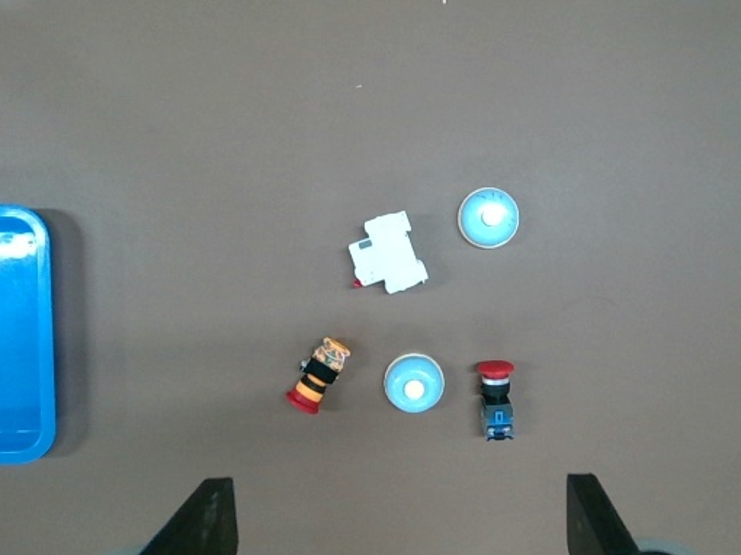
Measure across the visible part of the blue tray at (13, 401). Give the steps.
Physical span ≈ 25.9 cm
Edge pixels: (12, 207), (12, 462)
Span in pixels = 462 − 207 = 255 px
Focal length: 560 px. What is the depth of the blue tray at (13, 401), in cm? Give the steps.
Depth = focal length × physical span / span in pixels = 560 × 25.9 / 255 = 56.9 cm
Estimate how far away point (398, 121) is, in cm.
59.5
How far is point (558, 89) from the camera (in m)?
0.599
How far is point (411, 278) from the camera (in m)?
0.570
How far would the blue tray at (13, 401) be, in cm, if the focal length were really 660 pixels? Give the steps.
Depth = focal length × physical span / span in pixels = 660 × 25.9 / 255 = 67.0 cm
